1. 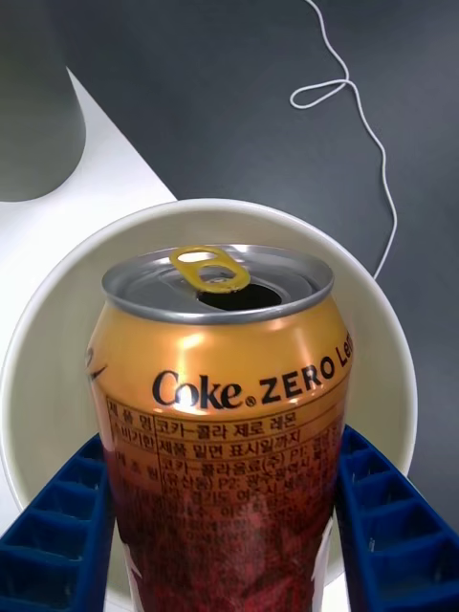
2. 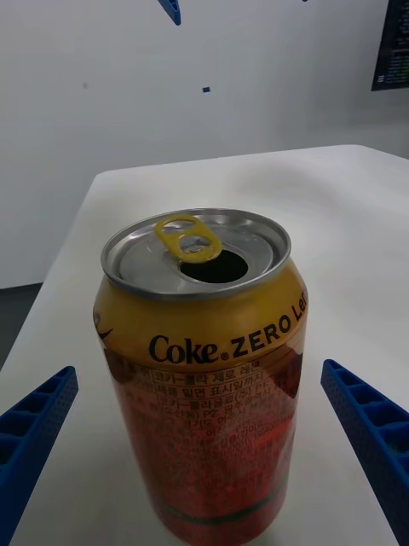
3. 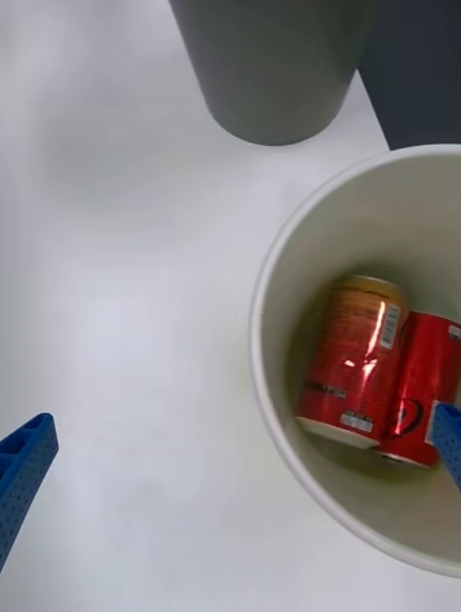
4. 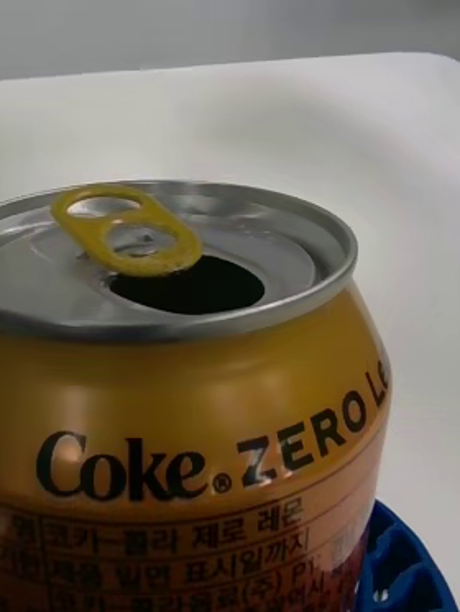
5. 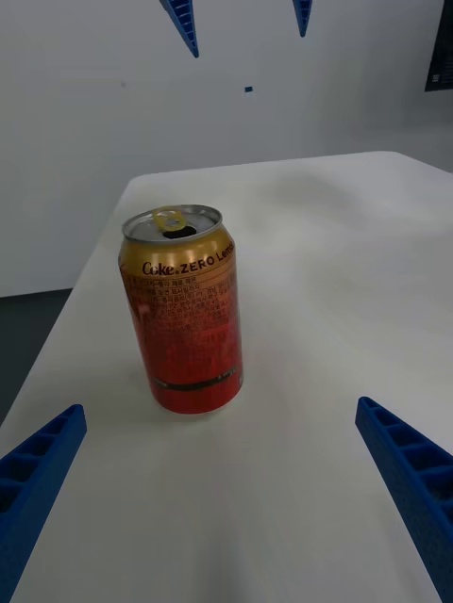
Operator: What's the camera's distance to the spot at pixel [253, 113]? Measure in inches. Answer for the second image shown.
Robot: Maybe 59 in.
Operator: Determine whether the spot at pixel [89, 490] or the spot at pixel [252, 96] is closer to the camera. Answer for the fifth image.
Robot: The closer one is the spot at pixel [89, 490].
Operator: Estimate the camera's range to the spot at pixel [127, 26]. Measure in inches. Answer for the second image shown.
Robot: I'd say 50 in.
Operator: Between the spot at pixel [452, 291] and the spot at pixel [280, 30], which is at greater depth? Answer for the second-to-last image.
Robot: The spot at pixel [280, 30], it's more distant.
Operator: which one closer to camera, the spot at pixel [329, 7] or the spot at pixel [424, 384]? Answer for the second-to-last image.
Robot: The closer one is the spot at pixel [424, 384].
